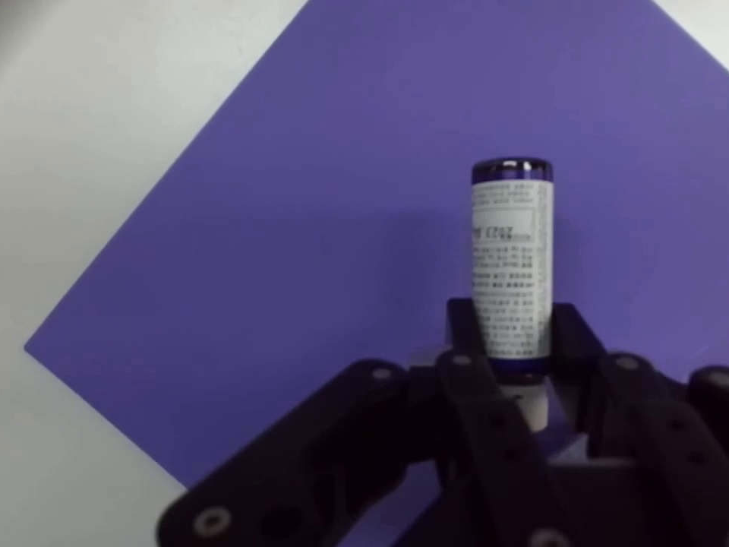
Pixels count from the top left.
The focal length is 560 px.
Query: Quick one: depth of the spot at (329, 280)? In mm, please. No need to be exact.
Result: Its depth is about 219 millimeters.
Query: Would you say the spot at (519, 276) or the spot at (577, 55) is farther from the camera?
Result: The spot at (577, 55) is further.
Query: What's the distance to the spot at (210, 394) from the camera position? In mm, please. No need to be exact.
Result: 228 millimeters or so.
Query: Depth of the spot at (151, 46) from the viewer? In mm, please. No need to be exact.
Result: Estimated at 220 millimeters.
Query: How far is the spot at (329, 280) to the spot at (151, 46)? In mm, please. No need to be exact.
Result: Roughly 111 millimeters in a straight line.
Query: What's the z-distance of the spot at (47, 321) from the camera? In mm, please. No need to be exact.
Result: It's about 233 millimeters away.
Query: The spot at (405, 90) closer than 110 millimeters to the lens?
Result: no
